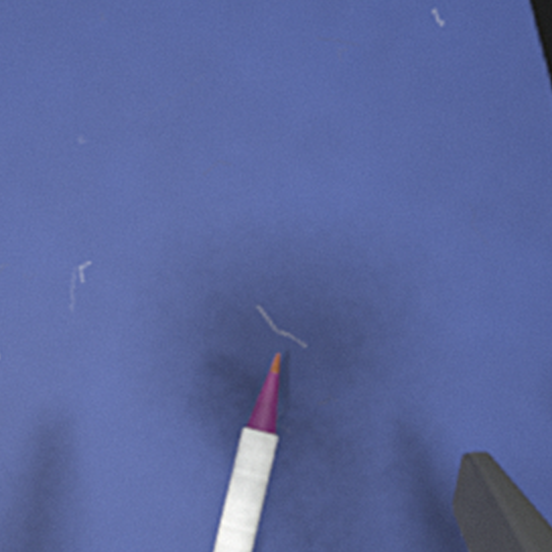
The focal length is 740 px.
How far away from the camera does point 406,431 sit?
214 millimetres

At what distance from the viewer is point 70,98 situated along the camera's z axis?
21.8 centimetres

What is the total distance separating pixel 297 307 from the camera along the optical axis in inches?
8.50

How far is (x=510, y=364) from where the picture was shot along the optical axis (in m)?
0.221

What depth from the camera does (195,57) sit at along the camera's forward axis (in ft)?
0.740

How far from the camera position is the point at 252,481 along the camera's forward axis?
19.6 centimetres

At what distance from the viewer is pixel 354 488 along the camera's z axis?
209 mm

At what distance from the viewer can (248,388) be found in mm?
210
